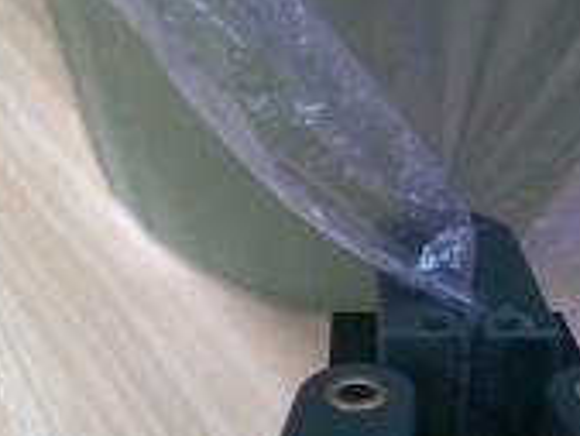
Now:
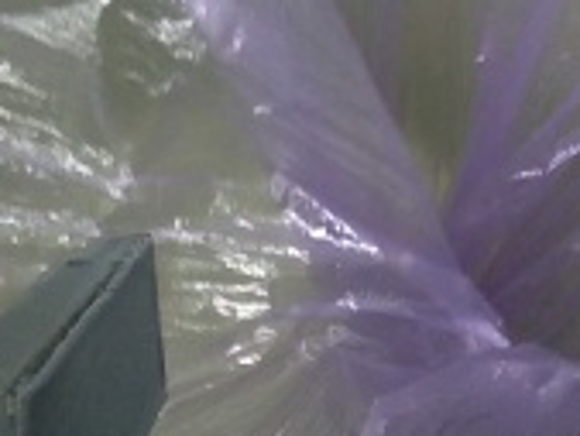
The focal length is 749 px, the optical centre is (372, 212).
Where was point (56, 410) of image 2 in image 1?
on the gripper
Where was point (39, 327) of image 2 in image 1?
on the gripper
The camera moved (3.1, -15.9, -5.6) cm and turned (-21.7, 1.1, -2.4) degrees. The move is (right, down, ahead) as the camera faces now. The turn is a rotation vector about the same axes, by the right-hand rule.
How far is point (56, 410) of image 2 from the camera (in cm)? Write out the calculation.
Same point in image 1: it moves with the camera, so can't triangulate
Depth ≈ 6.8 cm
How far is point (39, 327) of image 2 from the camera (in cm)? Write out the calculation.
Same point in image 1: it moves with the camera, so can't triangulate
Depth ≈ 7.1 cm
